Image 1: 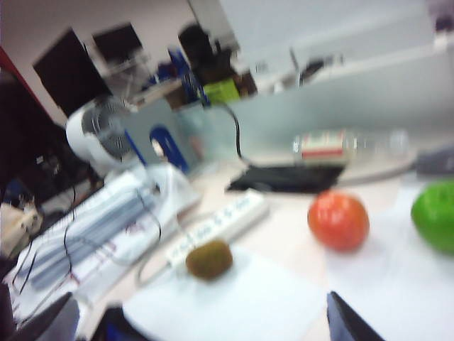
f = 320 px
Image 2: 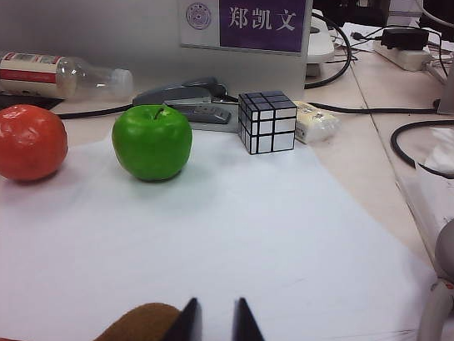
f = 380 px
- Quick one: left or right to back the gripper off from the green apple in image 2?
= right
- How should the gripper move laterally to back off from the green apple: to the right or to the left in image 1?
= left
